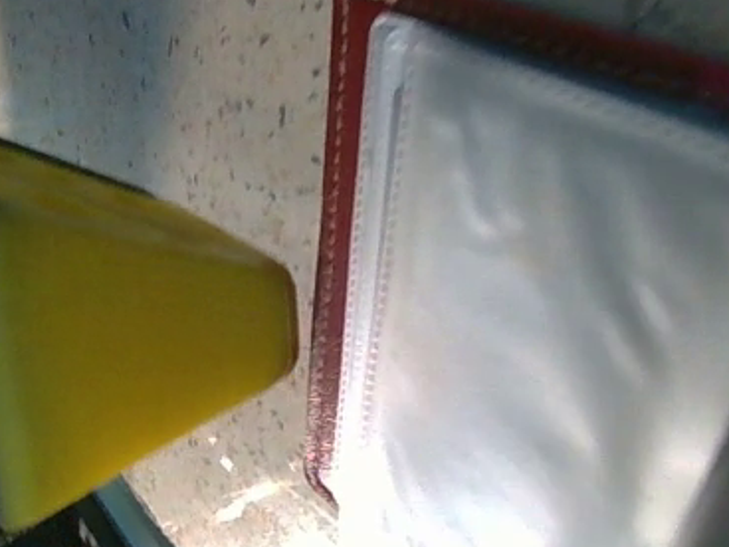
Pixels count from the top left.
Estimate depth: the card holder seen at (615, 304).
The camera is 8.7 cm from the card holder seen at (615, 304).

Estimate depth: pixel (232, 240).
The camera is 10.7 cm from pixel (232, 240).

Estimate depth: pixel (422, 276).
The camera is 11.0 cm from pixel (422, 276).

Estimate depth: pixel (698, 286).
The camera is 8.1 cm from pixel (698, 286).

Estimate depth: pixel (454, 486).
The camera is 11.7 cm from pixel (454, 486).

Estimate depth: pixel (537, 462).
The camera is 10.2 cm from pixel (537, 462).

